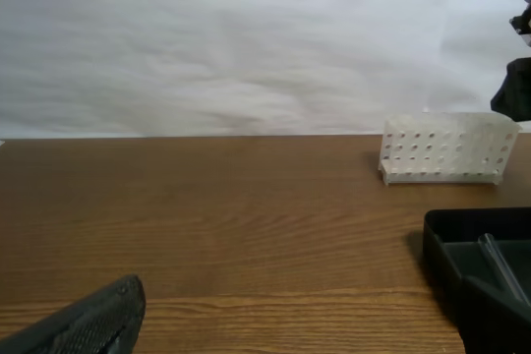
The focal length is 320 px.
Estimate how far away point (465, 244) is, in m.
0.368
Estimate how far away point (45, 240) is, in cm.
37.4
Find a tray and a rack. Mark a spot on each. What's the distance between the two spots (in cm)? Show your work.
Tray: at (509, 225), depth ~ 35.9 cm
Rack: at (446, 148), depth ~ 45.8 cm
Gap in the image plane ~ 10.0 cm
Depth gap = 45.8 - 35.9 = 9.9 cm
Distance = sqrt(gap in the image plane**2 + depth gap**2) = sqrt(10.0**2 + 9.9**2) = 14.1 cm
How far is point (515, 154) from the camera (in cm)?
57.4
